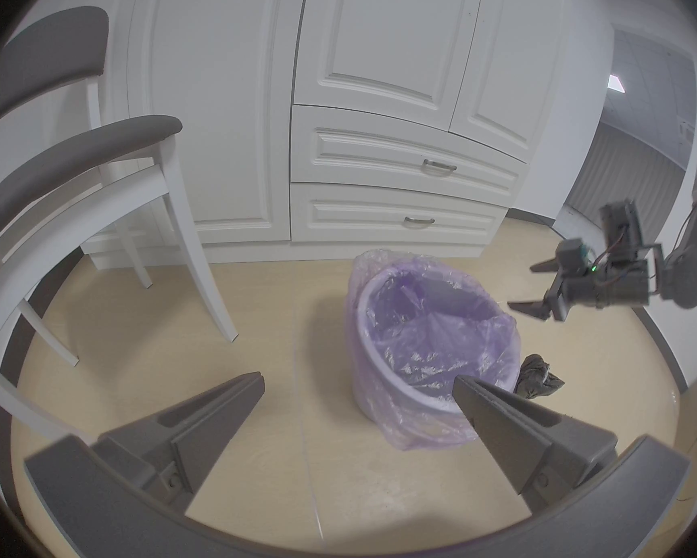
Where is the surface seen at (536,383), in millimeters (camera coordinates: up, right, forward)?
(-204, 361, 287)

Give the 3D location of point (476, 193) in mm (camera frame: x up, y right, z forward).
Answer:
(285, 425, 597)

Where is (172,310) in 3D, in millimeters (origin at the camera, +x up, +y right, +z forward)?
(-86, -479, 465)

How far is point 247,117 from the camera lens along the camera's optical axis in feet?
1.18

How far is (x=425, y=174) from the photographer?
1.744ft

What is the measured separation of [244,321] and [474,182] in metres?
0.78

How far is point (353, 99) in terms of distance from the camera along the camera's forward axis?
1.237 ft

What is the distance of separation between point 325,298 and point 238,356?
0.27m

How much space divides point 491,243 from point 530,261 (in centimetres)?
26.7

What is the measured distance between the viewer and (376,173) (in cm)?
51.0

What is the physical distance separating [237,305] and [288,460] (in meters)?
0.39

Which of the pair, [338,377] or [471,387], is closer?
[471,387]

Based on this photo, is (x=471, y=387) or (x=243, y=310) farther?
(x=243, y=310)

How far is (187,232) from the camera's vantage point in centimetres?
25.3

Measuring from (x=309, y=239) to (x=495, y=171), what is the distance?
25.24 inches

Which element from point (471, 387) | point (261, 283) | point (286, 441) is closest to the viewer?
point (471, 387)

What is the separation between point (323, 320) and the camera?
524 millimetres

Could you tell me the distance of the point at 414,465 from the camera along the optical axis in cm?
29.6

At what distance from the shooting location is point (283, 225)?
22.46 inches

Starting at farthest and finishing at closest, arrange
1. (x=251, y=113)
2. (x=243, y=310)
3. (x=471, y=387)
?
(x=243, y=310), (x=251, y=113), (x=471, y=387)

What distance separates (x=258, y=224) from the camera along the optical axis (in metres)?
0.55

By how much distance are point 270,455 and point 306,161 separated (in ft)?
2.02

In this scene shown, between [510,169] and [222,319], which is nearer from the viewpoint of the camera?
[222,319]
